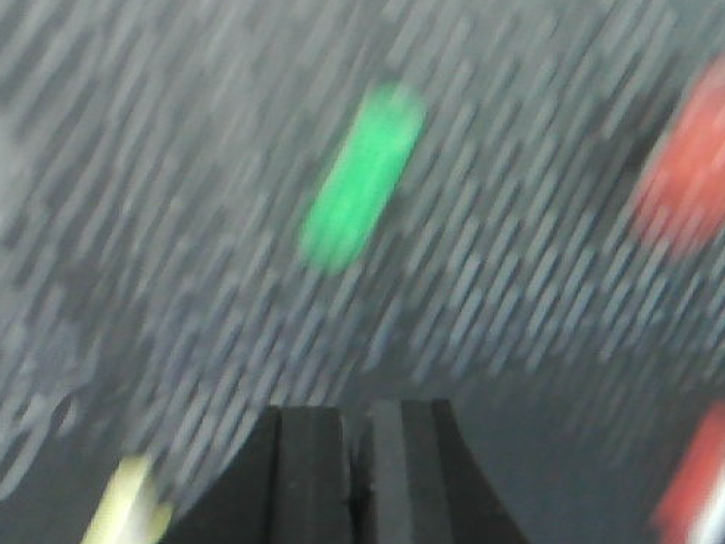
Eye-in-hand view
Judging by eye, the spot at x=444, y=519 is 0.081m from the camera.
The estimated depth of the spot at x=119, y=115 from the camera is 0.261m.
The spot at x=469, y=440 is at a depth of 0.320m.
The camera depth at the spot at x=516, y=65 is 0.281m.
From the lens, the spot at x=544, y=27 is about 0.279m away.
The z-distance from the camera to the spot at x=637, y=147 is 0.298m.
Judging by eye, the spot at x=158, y=497 is 0.307m from the camera.
The 3D distance between the spot at x=444, y=519 and the spot at x=119, y=115 comes to 0.221m.
